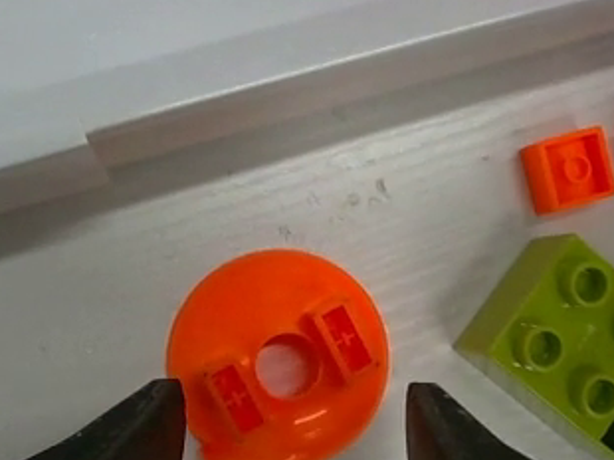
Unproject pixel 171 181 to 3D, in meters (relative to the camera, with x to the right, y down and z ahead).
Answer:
(-0.028, -0.010, 0.164)

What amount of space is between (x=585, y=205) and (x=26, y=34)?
0.12m

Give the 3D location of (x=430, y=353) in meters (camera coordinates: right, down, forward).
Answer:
(0.028, 0.028, 0.170)

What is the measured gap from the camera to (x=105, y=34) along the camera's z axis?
6.34 inches

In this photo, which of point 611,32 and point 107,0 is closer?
point 107,0

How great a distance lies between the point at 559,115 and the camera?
0.584 ft

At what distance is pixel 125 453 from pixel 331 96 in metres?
0.08

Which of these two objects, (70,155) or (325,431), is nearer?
(70,155)

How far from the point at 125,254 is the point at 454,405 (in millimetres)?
75

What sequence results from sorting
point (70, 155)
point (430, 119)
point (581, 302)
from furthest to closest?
point (430, 119) → point (581, 302) → point (70, 155)

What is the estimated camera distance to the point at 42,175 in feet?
0.44

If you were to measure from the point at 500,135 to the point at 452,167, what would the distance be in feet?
0.04

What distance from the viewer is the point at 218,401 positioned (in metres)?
0.15

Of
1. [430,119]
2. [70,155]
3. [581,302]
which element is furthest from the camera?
[430,119]

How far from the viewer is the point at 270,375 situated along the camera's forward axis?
15.6cm

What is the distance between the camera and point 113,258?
0.529 feet

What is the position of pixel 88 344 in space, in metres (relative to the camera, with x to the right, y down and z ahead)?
(-0.045, 0.024, 0.159)

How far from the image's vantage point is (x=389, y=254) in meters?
0.17

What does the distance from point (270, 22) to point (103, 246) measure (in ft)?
0.19

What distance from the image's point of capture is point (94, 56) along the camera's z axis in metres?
0.16

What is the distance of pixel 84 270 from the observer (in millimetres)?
160

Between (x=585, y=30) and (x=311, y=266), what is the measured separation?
7.8 centimetres
